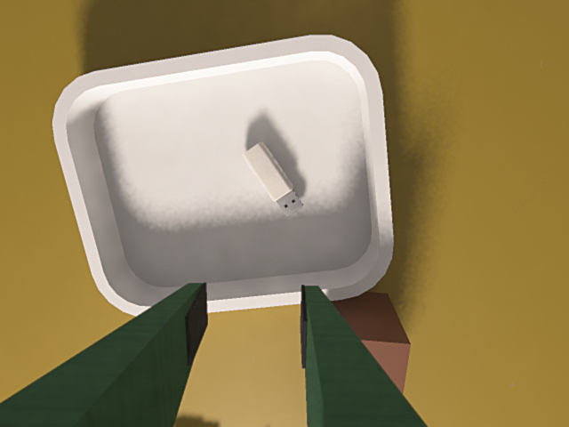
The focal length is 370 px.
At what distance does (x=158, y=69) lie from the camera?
18.7 cm

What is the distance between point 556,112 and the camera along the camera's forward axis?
0.679ft

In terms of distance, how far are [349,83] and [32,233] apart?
0.224 meters

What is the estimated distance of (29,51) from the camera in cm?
21.8

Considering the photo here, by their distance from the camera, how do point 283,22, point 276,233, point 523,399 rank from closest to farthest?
point 283,22, point 276,233, point 523,399

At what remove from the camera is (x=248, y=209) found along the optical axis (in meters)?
0.229

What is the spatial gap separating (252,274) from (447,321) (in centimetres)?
13.1

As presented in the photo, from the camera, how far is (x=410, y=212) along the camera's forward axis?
0.741 feet

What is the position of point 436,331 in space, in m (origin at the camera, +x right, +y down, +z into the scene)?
(0.100, 0.077, 0.244)

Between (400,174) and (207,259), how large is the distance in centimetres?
13.1

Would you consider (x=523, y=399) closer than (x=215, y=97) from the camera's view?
No

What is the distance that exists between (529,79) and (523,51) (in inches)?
0.61

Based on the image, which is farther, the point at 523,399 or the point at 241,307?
the point at 523,399

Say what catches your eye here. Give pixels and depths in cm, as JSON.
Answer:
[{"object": "plug", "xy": [272, 178], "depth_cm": 21.3}, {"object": "tray", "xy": [200, 189], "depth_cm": 22.8}]

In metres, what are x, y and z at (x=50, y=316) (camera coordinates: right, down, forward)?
(-0.164, 0.072, 0.260)

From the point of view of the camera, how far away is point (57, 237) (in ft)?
0.805

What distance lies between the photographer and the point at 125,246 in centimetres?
24.0

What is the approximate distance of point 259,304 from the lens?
0.215 metres
